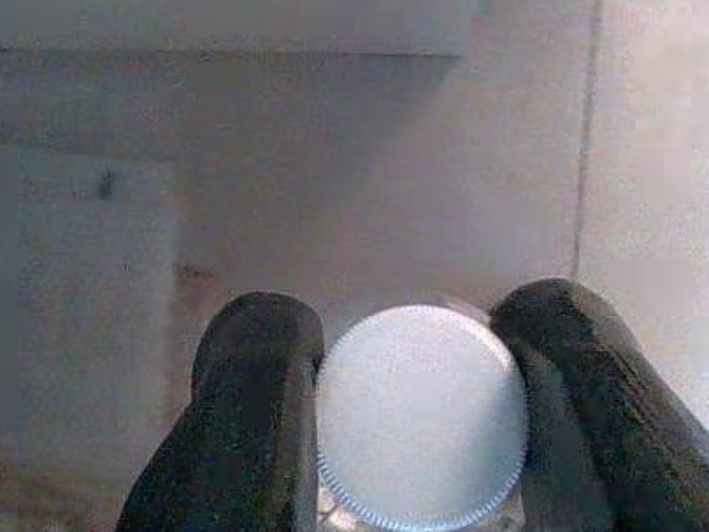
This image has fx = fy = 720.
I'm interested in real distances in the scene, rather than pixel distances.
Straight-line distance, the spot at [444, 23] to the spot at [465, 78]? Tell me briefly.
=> Just about 4.9 in.
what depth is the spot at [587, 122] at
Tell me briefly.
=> 23.8 in or so.
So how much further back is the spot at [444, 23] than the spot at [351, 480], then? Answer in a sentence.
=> The spot at [444, 23] is 15.8 in farther back.
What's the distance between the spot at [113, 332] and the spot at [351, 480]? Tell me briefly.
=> Around 23.7 in, point to point.
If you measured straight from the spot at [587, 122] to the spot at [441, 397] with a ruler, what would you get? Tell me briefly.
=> Roughly 22.3 in.
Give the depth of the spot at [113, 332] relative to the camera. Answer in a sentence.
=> It's 25.5 in away.
